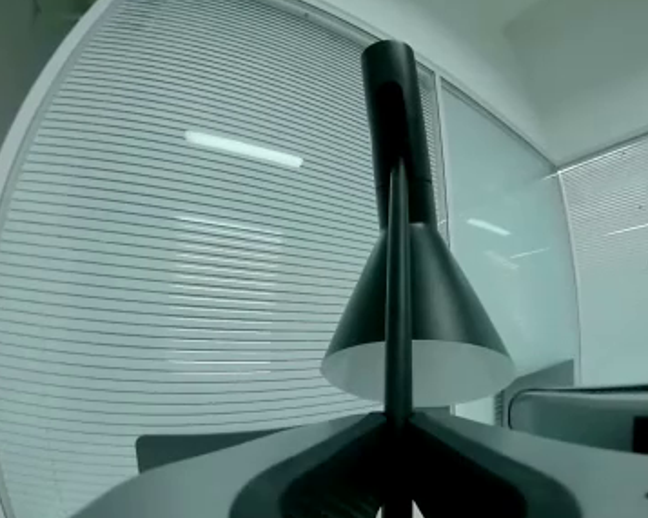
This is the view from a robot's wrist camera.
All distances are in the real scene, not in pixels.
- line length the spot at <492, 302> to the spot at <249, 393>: 86 cm.
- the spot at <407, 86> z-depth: 16 cm.
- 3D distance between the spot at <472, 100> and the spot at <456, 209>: 69 cm.
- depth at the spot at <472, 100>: 112 cm.
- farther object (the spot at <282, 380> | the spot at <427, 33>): The spot at <427, 33>.
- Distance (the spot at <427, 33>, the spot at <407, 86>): 144 cm.
